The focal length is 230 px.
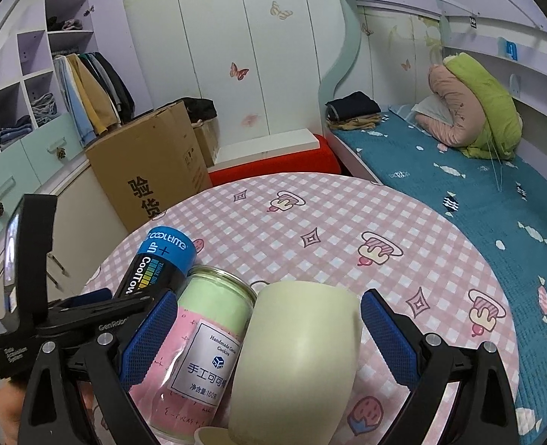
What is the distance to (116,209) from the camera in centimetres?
97.0

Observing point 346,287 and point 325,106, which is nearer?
point 346,287

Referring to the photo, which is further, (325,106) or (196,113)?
(325,106)

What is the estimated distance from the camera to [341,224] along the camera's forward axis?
28.2 centimetres

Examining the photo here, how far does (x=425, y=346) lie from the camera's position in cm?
6.2

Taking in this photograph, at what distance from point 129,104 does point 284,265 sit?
1.50 metres

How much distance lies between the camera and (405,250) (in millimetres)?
228

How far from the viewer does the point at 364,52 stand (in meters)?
1.20

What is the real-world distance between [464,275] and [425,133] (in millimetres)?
1352

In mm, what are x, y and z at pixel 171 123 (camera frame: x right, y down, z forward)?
(-421, -416, 839)

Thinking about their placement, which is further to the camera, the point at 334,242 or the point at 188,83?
the point at 188,83

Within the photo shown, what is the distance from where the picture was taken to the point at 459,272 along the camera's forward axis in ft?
0.61

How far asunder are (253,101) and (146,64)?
803mm

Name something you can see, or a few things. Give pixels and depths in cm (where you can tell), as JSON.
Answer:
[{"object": "can", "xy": [155, 268], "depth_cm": 19.8}, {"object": "pale cream upside-down cup", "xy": [298, 369], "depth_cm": 10.3}, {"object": "teal bed", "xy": [475, 199]}, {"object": "green-and-pink cookie jar", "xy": [204, 347], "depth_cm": 13.2}]

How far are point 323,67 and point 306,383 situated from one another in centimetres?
166.3

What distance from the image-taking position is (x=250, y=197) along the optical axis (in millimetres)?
368

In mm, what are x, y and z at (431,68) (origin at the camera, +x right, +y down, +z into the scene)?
(1001, -968, 960)

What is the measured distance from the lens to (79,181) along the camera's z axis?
0.75m
